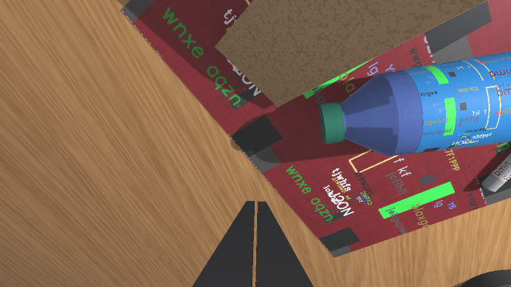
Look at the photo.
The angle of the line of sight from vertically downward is 32°.
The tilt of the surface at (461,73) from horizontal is 67°.
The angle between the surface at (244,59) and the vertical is 56°.
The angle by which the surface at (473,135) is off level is 14°.
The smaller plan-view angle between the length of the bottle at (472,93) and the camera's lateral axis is 11°.
